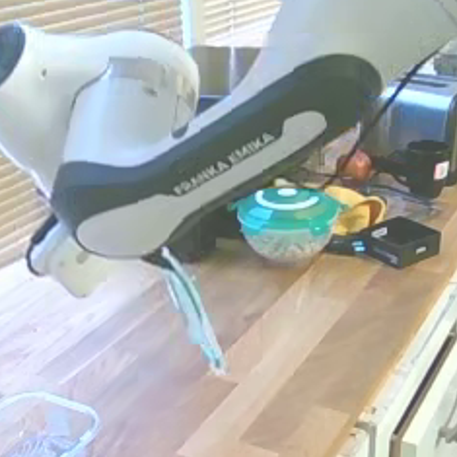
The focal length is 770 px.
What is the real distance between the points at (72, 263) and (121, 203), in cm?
22.3
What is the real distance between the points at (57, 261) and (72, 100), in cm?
17.7
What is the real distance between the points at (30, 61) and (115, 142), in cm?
9.5
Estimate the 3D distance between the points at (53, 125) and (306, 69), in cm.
23.5
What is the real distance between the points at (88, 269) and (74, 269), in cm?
1.7
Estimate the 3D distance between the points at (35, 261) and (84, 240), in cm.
17.3
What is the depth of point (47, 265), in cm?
71.4
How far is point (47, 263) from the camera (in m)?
0.713
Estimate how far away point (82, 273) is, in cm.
74.9
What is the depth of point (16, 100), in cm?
56.8
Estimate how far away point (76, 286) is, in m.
0.753
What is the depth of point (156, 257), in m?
0.831
